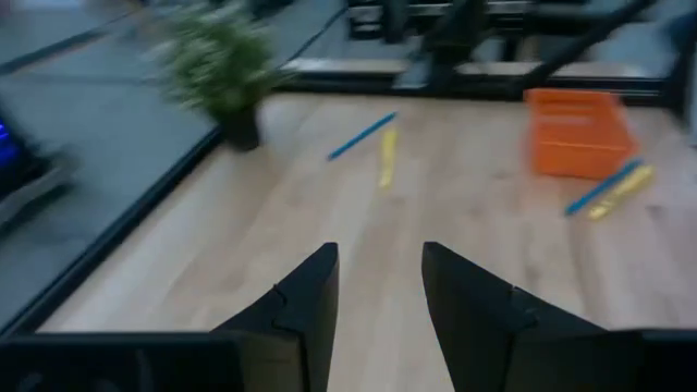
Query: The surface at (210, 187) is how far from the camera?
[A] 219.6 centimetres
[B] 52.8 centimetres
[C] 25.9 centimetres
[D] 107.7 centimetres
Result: B
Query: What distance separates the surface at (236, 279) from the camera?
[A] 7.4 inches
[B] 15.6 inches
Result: B
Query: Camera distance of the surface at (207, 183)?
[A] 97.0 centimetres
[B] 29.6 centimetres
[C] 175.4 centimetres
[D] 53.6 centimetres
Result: D
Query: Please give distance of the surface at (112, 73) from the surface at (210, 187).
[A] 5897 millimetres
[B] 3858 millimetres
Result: B
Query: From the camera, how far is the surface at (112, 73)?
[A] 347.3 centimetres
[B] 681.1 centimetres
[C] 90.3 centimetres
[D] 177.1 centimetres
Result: A
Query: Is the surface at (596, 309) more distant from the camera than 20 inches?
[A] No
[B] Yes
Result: A
